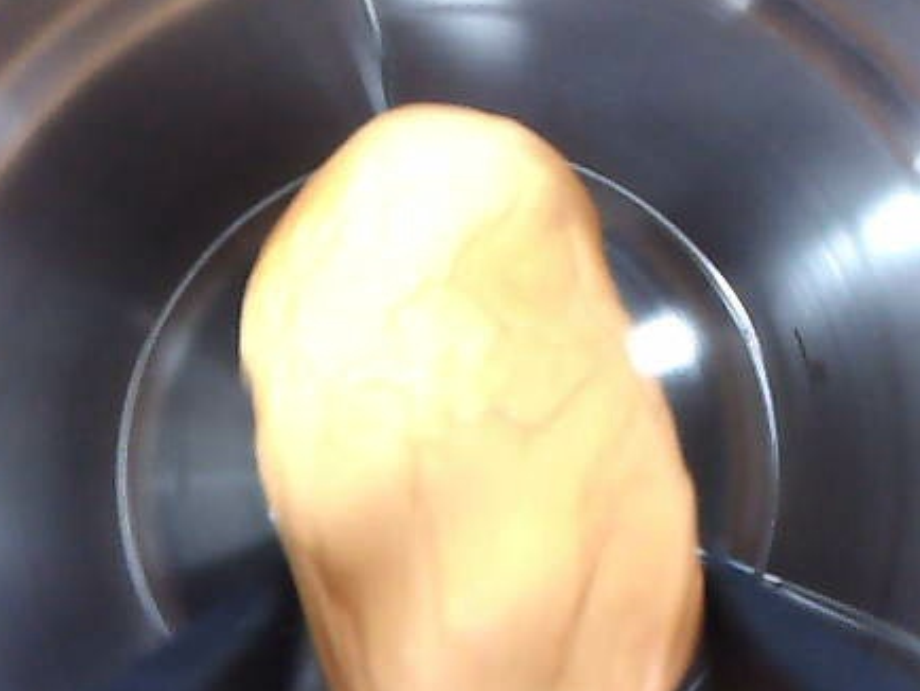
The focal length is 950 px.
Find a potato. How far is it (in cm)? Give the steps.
Position in the image: (473, 467)
Edges: (280, 532), (666, 403)
Apparent span = √((666 − 280)² + (532 − 403)²) = 407 px
Actual span ≈ 4.3 cm
Distance = focal length × actual span ÷ apparent span = 950 × 4.3 ÷ 407 = 10.0 cm
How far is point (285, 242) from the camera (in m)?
0.103
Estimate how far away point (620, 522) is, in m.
0.097
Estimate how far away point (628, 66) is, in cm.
14.0
